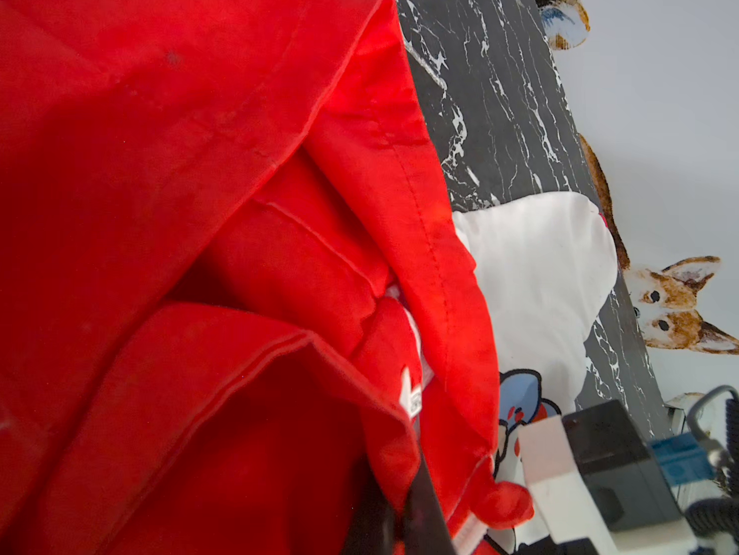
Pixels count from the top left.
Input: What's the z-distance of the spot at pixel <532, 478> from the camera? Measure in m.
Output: 0.117 m
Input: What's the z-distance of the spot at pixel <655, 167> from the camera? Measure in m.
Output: 0.411 m
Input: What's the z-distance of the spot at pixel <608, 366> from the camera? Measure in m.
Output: 0.372 m
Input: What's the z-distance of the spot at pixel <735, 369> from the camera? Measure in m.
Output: 0.440 m
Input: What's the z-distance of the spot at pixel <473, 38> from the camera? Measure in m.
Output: 0.299 m
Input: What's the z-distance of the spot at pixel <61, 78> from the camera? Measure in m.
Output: 0.092 m
